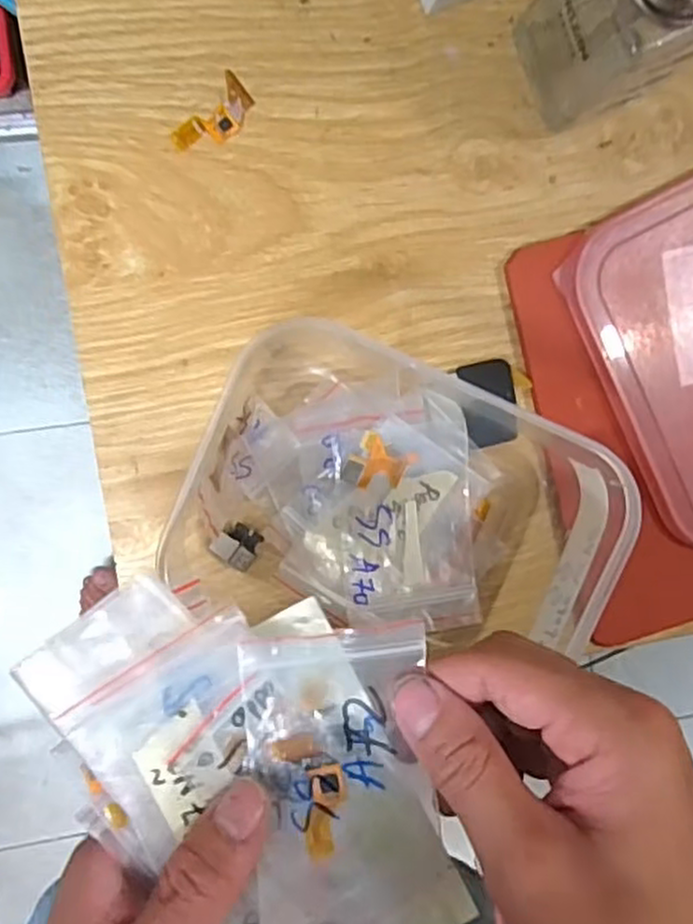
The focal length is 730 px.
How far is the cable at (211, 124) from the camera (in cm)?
31.1
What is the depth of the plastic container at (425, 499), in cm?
31.4
